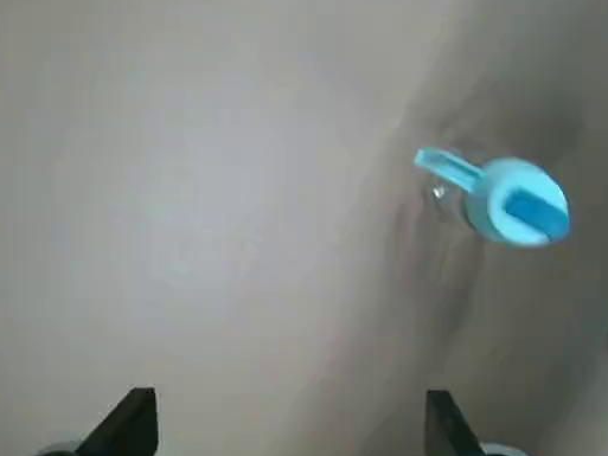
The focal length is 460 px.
What's the depth to the point at x=479, y=135? [centimetres]
Answer: 51.8
Depth-wise, which is further back, the point at x=460, y=110 or the point at x=373, y=440?
Answer: point at x=373, y=440
Tell me the distance between the camera and the point at x=510, y=284. [centimetres]
Answer: 54.6
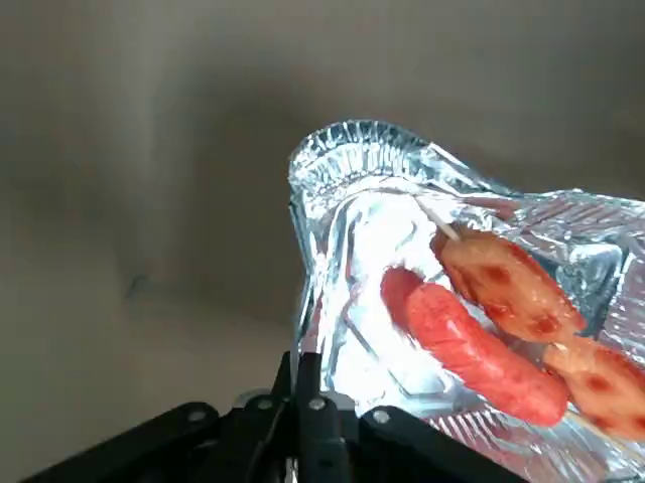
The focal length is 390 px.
What's the depth to the point at x=112, y=95? [centimetres]
Answer: 16.9
Tell me the distance between the camera and the point at x=39, y=115. [centimetres]
Answer: 17.1
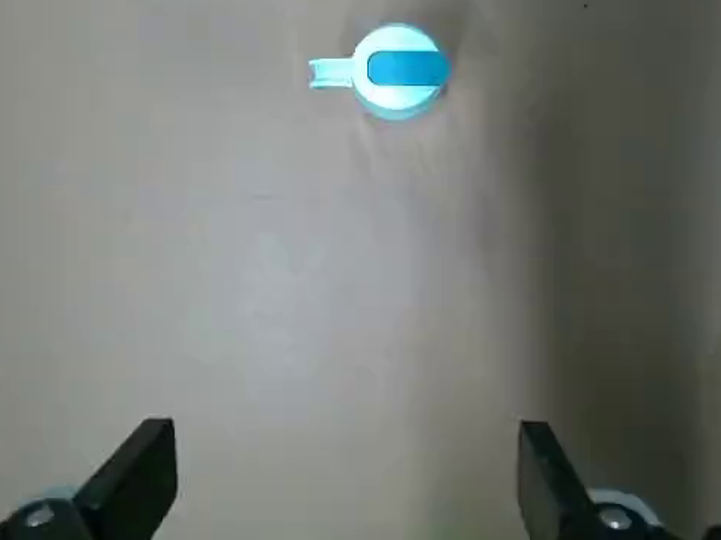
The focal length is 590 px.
What's the depth to the point at x=380, y=2? [centimetres]
Answer: 54.3
Tell me the distance between the camera and the point at x=35, y=518. [centimetres]
Answer: 10.0
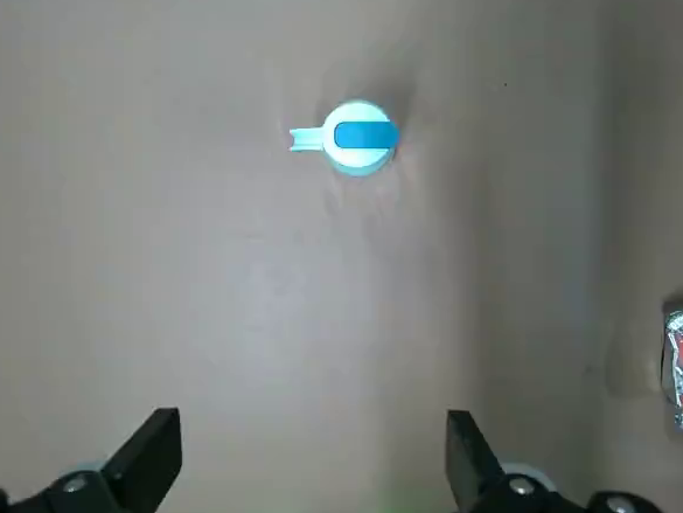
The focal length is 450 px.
What's the depth to the point at x=473, y=321? [centimetres]
Answer: 60.7
Tell me the distance between the camera and the point at x=210, y=479. [centimetres]
Answer: 66.8
